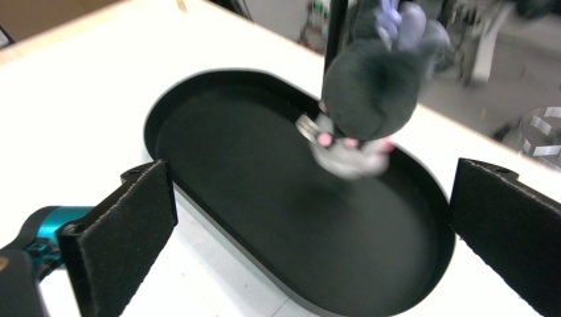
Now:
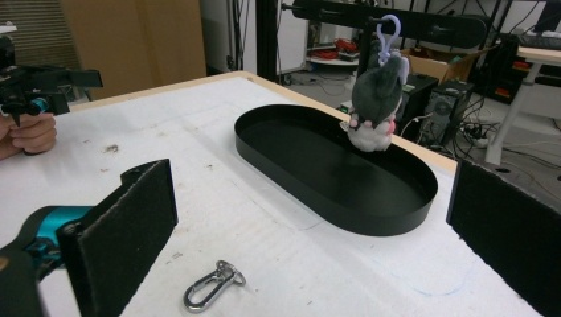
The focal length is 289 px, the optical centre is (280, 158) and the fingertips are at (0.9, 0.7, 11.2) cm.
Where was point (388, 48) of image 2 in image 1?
[394, 3]
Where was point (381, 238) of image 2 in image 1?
out of view
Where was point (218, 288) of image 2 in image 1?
out of view
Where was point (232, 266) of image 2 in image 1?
out of view
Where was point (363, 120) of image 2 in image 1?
[342, 136]
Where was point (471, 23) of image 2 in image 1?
out of view
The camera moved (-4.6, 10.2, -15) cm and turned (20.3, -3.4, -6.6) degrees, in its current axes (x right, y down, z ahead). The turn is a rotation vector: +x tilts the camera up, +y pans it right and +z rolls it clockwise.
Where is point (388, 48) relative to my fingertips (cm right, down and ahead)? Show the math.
Same point in image 1: (394, 3)
Lens distortion: small
With the camera's turn undone = (394, 3) rotated by (-20.3, 3.4, 6.6) degrees = (411, 129)
Disparity in y = 129 − 48 = 81 px
Pixels from centre = 129 − 158 = -29 px
Depth = (focal length × move down − pixels from centre × move ahead) ÷ disparity = (289 × 10.2 − (-29) × (-15)) ÷ 81 = (2947.8 − 435) ÷ 81 = 2512.8 ÷ 81 = 31.0 cm
Right of the camera ≈ 11.7 cm
Down from the camera ≈ -12.0 cm
Offset = (right, down, depth) − fingertips = (11.7, -12.0, 31.0) − (0.9, 0.7, 11.2) = (10.8, -12.7, 19.8) cm
Would closing now pinch that exact spot? no
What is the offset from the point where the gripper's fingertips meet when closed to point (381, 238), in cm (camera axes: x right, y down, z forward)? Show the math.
Same point in image 1: out of view, so can't triangulate
Depth by eye ≈ 29.0 cm
Right of the camera ≈ 10.3 cm
Down from the camera ≈ 8.1 cm
Offset = (right, down, depth) − fingertips = (10.3, 8.1, 29.0) − (0.9, 0.7, 11.2) = (9.4, 7.4, 17.8) cm
Would closing now pinch that exact spot? no
